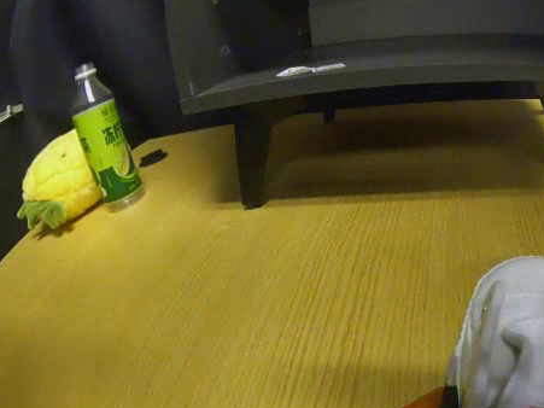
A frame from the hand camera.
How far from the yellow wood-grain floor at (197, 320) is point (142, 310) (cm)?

6.8 centimetres

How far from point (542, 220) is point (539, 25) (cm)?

38.6 centimetres

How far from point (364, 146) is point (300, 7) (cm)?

27.5 centimetres

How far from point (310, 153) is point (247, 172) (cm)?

11.7 centimetres

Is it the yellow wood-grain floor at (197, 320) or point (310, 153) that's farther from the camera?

point (310, 153)

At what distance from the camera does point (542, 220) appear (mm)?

240 millimetres

